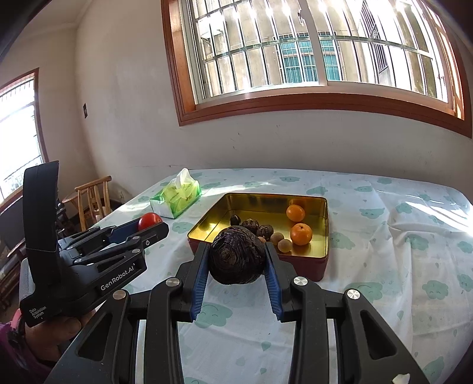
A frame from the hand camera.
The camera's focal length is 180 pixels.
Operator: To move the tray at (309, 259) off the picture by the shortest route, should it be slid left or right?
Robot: Right.
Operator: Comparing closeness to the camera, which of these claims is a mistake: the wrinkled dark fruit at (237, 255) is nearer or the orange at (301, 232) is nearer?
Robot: The orange is nearer.
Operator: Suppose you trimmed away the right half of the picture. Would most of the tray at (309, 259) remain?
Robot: No.
